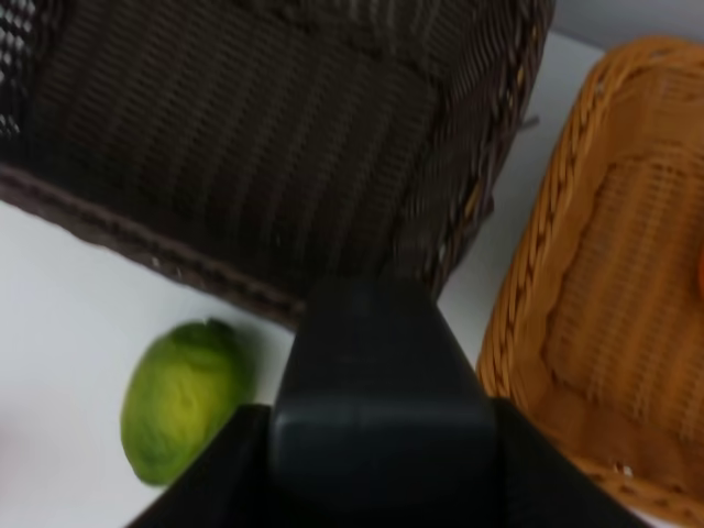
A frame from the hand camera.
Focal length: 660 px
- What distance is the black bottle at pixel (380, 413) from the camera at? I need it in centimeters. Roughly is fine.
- 9 centimeters
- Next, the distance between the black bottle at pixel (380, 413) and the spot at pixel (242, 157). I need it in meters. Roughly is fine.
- 0.31 meters
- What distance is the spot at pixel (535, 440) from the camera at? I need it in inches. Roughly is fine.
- 4 inches
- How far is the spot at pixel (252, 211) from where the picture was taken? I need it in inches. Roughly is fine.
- 15 inches
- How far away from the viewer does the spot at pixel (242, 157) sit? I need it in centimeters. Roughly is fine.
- 38 centimeters
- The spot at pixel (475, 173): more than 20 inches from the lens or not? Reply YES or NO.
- NO
